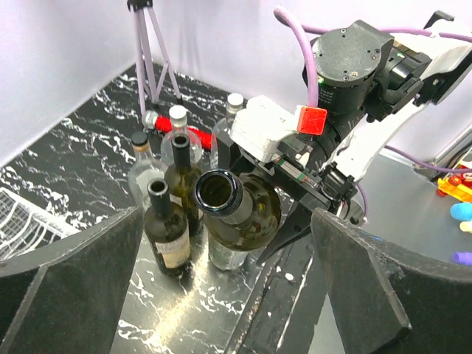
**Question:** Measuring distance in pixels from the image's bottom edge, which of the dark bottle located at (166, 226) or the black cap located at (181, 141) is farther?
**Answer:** the black cap

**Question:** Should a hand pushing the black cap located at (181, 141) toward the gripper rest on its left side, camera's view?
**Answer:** yes

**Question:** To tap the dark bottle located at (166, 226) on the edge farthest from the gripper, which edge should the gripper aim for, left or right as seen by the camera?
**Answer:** left

